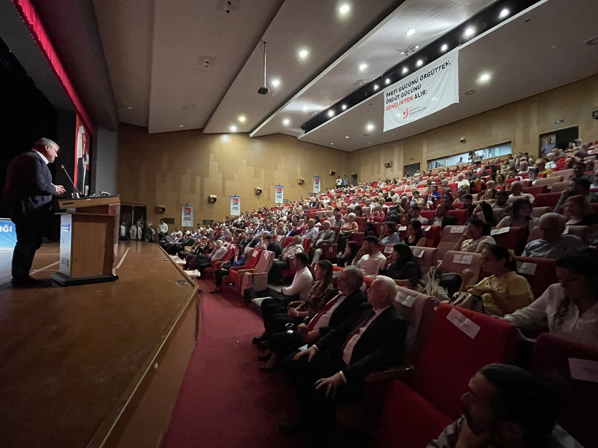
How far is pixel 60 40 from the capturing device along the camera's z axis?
464cm

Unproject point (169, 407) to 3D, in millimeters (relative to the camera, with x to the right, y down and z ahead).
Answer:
(-602, 852, 1418)

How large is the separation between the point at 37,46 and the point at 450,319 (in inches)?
219

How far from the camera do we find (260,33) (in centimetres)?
600

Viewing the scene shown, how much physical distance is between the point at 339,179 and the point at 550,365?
1401 cm

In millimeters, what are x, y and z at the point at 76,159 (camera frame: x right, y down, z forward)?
(-4497, -1309, 6306)

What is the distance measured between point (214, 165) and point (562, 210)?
11.0 meters

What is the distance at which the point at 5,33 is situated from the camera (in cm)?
376

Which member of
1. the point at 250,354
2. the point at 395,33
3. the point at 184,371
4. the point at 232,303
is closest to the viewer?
the point at 184,371

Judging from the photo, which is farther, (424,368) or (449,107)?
(449,107)

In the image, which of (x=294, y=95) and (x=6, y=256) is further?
(x=294, y=95)

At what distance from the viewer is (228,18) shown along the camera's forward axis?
5422mm

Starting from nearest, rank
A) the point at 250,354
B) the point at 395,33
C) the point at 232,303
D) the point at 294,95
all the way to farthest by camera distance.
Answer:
the point at 250,354
the point at 232,303
the point at 395,33
the point at 294,95

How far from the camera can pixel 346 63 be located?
7402 mm

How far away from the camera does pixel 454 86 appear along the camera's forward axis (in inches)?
228

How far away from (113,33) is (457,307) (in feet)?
22.8

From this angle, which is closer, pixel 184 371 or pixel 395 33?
pixel 184 371

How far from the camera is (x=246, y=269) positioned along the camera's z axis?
4284 mm

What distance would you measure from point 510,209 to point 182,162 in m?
10.7

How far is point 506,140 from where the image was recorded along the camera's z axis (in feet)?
29.7

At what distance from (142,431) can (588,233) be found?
2.76 m

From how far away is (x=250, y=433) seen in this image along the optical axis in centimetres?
141

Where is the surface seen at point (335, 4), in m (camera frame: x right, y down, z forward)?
(0.62, -3.75, 5.36)
